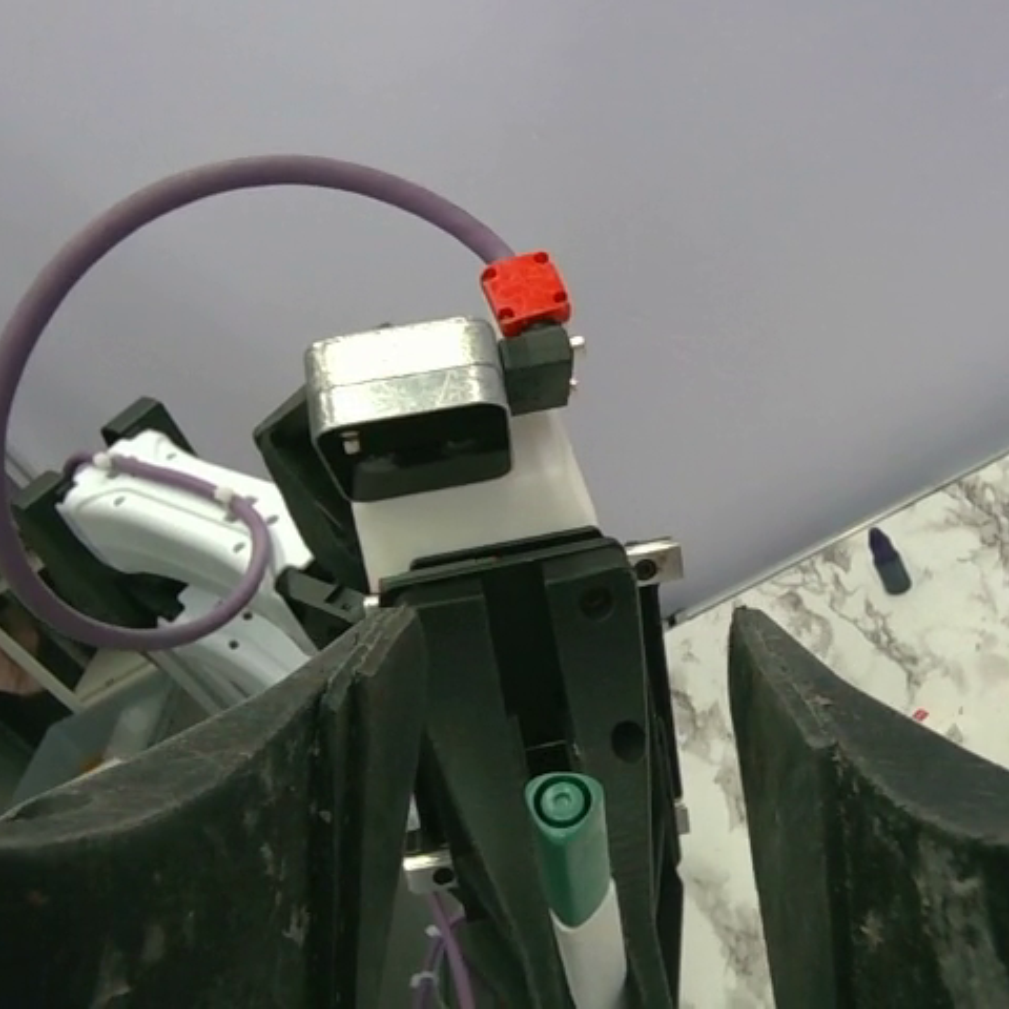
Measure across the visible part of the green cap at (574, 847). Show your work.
True size ≈ 1.1 cm
Edges: (538, 853), (606, 843)
Apparent size = √((606 − 538)² + (853 − 843)²) = 69 px
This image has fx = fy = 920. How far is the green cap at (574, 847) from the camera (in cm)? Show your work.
Depth = focal length × true size / apparent size = 920 × 1.1 / 69 = 14.7 cm
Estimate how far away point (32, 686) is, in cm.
238.5
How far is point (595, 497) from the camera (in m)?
0.788
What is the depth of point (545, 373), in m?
0.206
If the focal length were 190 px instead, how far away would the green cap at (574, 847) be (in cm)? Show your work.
Depth = focal length × true size / apparent size = 190 × 1.1 / 69 = 3.0 cm
